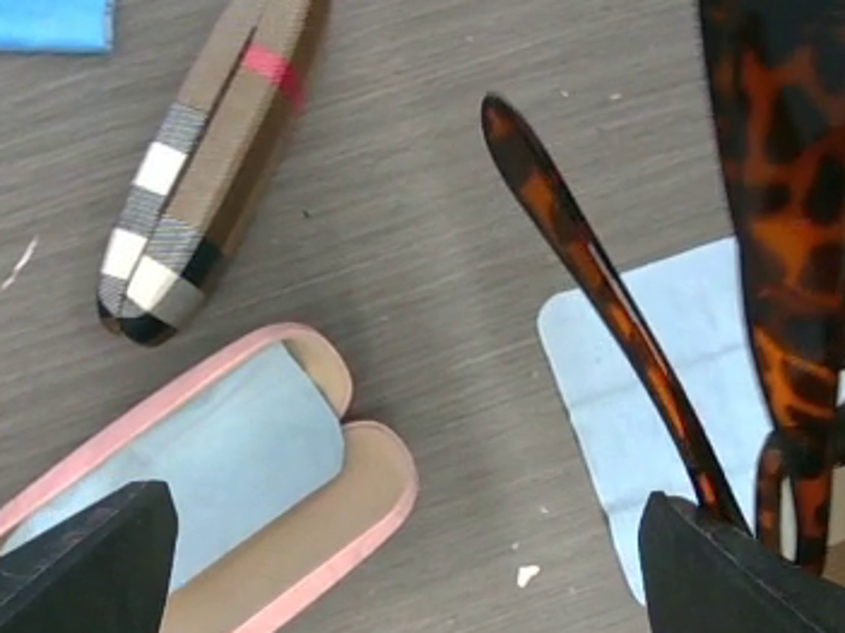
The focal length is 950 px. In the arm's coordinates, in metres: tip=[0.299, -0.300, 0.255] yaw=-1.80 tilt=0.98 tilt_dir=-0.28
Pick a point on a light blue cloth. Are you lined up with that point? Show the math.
Light blue cloth: pixel (687, 292)
Where the gripper would land, going straight down: (361, 495)
Gap right in the picture ≈ 0.136 m
Gap up in the picture ≈ 0.086 m
Picture right, in the arm's axes = (cos(yaw), sin(yaw)) = (cos(-1.80), sin(-1.80)) = (-0.227, -0.974)
Picture up, in the arm's axes = (-sin(yaw), cos(yaw)) = (0.974, -0.227)
Move = gap right × picture right + gap up × picture up = 0.136 × (-0.227, -0.974) + 0.086 × (0.974, -0.227) = (0.053, -0.152) m
Target = tip + move = (0.299, -0.300) + (0.053, -0.152) = (0.352, -0.452) m
Length of the move = √(0.053² + (-0.152)²) = 0.161 m
Lined up (within 0.02 m)? 0.161 ≥ 0.02, so no
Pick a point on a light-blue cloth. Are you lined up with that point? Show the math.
Light-blue cloth: pixel (249, 448)
Where the gripper would land, going straight down: (361, 495)
Gap right in the picture ≈ -0.043 m
Gap up in the picture ≈ 0.017 m
Picture right, in the arm's axes = (cos(yaw), sin(yaw)) = (cos(-1.80), sin(-1.80)) = (-0.227, -0.974)
Picture up, in the arm's axes = (-sin(yaw), cos(yaw)) = (0.974, -0.227)
Move = gap right × picture right + gap up × picture up = -0.043 × (-0.227, -0.974) + 0.017 × (0.974, -0.227) = (0.026, 0.038) m
Target = tip + move = (0.299, -0.300) + (0.026, 0.038) = (0.325, -0.262) m
Length of the move = √(0.026² + 0.038²) = 0.046 m
Lined up (within 0.02 m)? 0.046 ≥ 0.02, so no
